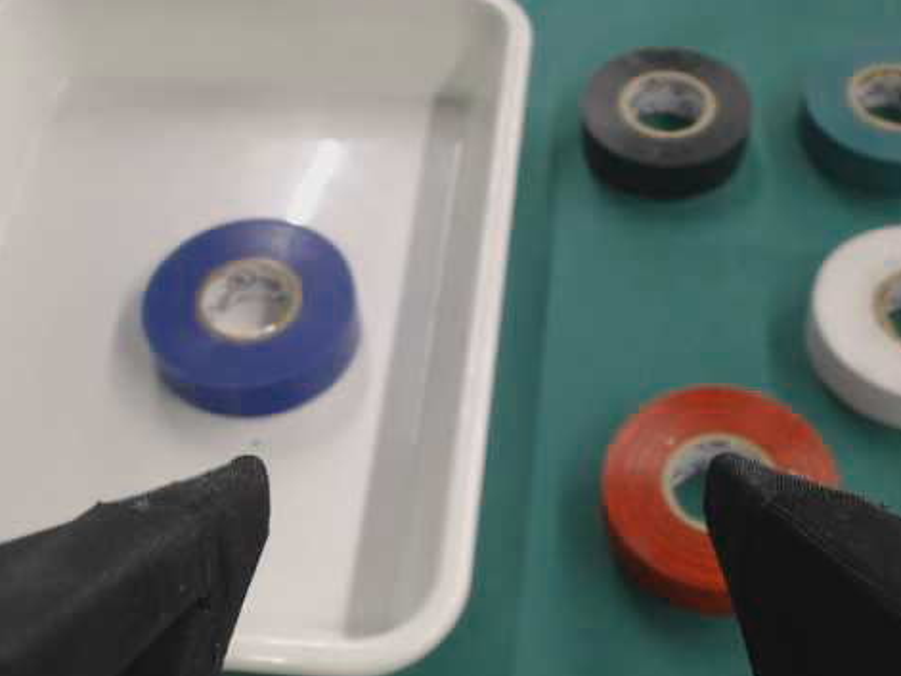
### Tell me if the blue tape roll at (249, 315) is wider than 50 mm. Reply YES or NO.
YES

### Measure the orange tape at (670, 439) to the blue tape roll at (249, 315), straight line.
0.154 m

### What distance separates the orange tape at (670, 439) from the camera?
0.393 m

